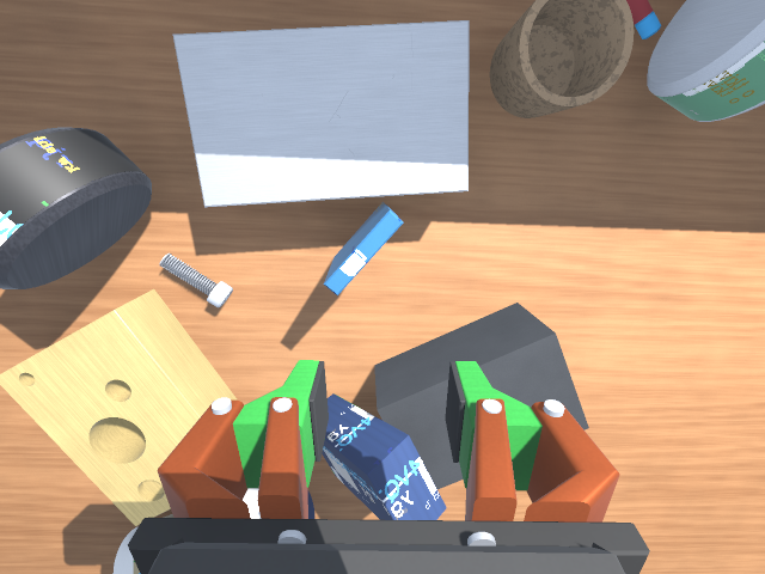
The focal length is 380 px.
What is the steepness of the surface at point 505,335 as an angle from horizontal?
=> 90°.
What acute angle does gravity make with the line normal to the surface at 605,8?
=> 89°.
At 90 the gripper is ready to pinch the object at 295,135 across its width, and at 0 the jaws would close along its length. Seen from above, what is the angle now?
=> 3°.
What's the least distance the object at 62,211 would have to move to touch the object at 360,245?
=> 10 centimeters.
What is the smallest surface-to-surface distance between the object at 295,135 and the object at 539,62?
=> 2 centimeters.
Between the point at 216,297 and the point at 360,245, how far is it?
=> 11 centimeters.
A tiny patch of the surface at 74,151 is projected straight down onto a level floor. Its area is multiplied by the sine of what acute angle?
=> 26°.
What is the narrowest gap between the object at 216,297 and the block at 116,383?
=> 2 centimeters.
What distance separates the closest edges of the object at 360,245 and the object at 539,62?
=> 9 centimeters.
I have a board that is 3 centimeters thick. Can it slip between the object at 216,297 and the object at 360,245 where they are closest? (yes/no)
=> Yes.
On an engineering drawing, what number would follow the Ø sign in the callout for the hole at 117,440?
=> 3 centimeters.
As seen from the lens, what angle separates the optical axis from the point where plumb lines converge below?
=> 16°.
